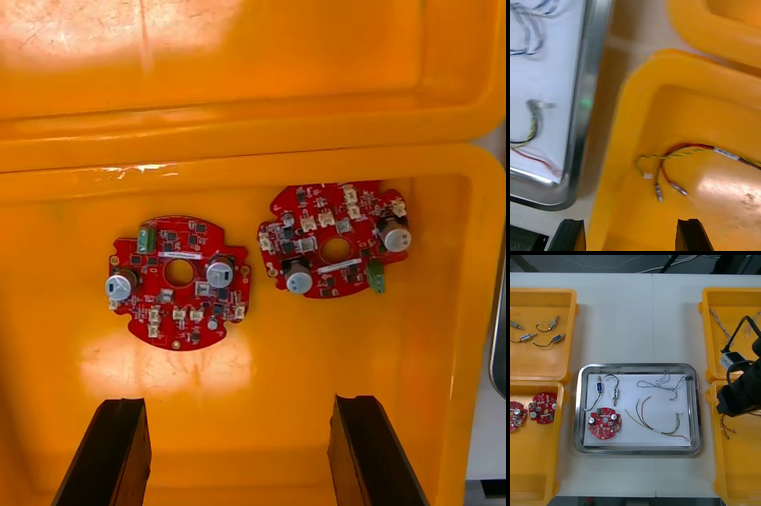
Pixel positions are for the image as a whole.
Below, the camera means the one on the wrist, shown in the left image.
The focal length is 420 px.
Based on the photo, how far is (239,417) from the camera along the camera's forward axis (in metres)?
0.326

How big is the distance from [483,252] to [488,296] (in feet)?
0.080

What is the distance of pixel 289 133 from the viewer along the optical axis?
0.584ft

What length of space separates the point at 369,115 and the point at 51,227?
20.6cm

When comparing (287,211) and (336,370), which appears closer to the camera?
(287,211)

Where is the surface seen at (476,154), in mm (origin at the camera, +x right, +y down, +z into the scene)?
(99, -43, 180)

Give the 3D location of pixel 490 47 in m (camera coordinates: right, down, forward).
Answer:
(0.098, -0.084, 0.163)

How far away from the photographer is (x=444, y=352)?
0.768 ft

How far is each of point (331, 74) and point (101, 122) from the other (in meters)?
0.128

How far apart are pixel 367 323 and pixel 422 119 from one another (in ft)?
0.515

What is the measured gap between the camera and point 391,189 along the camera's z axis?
9.66 inches

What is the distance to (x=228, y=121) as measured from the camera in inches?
7.15

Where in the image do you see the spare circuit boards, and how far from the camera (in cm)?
(180, 281), 27.4 cm

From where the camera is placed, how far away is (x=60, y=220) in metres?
0.262

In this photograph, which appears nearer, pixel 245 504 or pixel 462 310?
pixel 462 310

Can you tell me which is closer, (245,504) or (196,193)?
(196,193)

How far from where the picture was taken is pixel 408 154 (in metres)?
0.181

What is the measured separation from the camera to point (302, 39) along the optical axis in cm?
21.9
